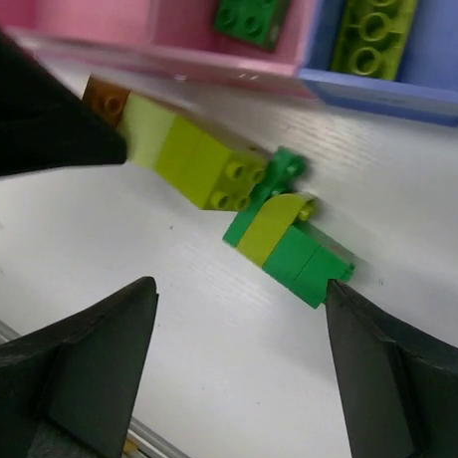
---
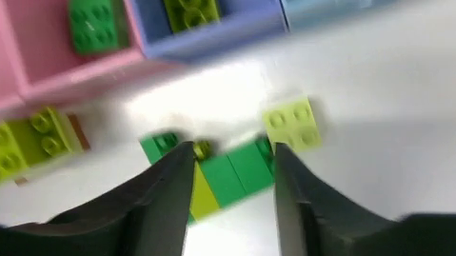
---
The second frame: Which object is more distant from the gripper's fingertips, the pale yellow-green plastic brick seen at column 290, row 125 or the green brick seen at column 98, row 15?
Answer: The green brick
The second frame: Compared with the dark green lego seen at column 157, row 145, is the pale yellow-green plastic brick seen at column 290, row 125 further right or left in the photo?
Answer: Right
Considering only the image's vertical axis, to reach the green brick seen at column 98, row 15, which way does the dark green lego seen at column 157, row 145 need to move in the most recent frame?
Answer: Up
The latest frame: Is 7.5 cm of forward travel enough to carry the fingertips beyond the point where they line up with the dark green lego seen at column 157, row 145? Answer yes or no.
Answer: Yes
